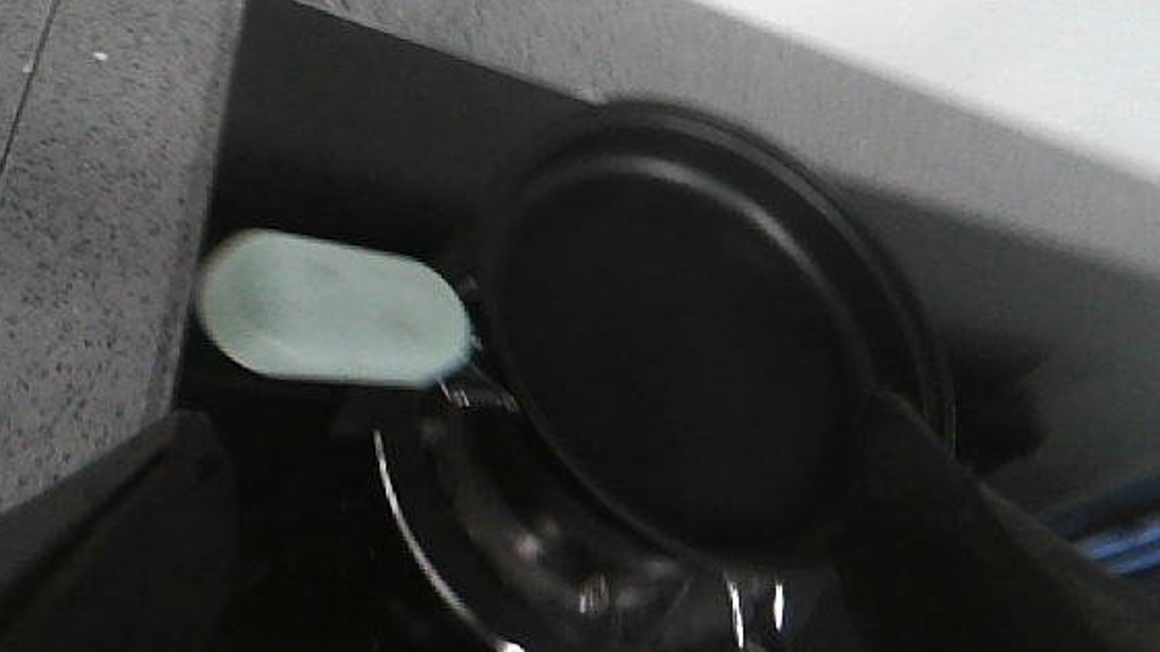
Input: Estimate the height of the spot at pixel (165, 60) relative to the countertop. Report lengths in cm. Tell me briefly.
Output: It's 0.0 cm up.
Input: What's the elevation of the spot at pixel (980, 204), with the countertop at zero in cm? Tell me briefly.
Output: Its height is 0.0 cm.
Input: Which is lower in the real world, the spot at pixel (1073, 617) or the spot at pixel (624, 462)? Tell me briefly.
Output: It's the spot at pixel (624, 462).
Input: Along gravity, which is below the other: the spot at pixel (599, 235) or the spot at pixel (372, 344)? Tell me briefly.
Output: It's the spot at pixel (599, 235).
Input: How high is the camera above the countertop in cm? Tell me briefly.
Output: The camera is at 29.9 cm.
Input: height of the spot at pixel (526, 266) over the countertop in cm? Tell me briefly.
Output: Its height is 7.5 cm.
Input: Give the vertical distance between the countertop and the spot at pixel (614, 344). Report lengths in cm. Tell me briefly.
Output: Its height is 7.3 cm.
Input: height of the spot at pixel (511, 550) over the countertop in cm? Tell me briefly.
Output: Its height is 1.8 cm.
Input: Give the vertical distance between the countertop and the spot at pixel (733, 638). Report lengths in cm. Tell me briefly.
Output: Its height is 1.8 cm.
